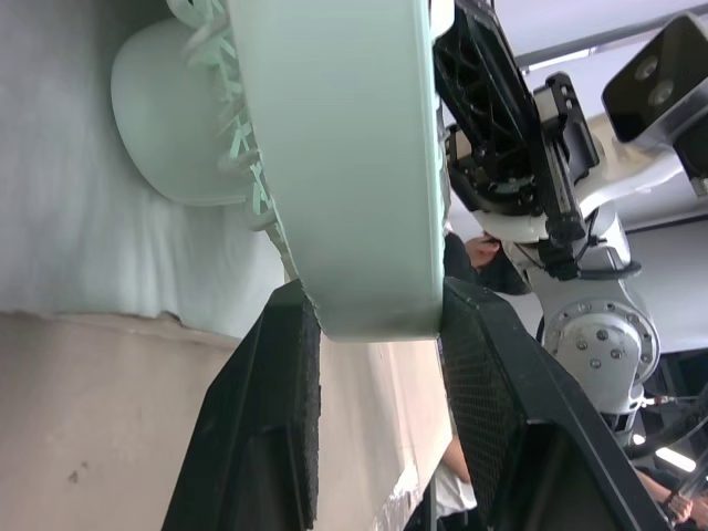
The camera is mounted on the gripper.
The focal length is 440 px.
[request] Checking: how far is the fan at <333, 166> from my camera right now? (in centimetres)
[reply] 6 cm
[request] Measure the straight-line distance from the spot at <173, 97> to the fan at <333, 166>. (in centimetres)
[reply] 6 cm
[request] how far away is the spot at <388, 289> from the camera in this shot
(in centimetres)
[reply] 8 cm
